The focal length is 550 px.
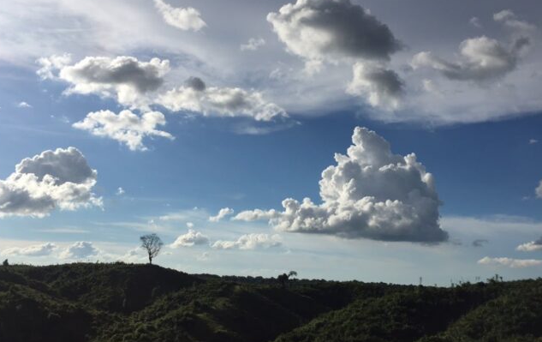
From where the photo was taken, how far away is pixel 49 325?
65.2 meters

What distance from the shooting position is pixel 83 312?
70.2 m

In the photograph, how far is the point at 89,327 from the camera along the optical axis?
2644 inches

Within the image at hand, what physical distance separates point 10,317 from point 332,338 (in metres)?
37.5

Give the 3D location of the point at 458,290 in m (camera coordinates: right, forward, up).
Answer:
(25.96, 75.95, -16.46)

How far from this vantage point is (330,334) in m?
66.3

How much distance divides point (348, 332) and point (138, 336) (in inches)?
965

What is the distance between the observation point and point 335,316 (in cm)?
7441

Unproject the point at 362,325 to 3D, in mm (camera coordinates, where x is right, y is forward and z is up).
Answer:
(11193, 67081, -18811)

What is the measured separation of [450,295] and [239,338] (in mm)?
30380

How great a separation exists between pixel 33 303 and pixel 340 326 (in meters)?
38.2

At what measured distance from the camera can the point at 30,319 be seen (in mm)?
64732

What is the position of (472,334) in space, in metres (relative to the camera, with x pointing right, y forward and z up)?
(21.84, 59.57, -17.74)

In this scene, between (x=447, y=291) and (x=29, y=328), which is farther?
(x=447, y=291)

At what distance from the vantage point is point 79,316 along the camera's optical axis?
68.7 meters

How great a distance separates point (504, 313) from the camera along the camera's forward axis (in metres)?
61.4

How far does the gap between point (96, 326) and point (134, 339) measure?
34.8 ft

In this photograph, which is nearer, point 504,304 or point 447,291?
point 504,304

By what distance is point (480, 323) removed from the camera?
61370 mm

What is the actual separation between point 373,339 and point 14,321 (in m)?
41.3
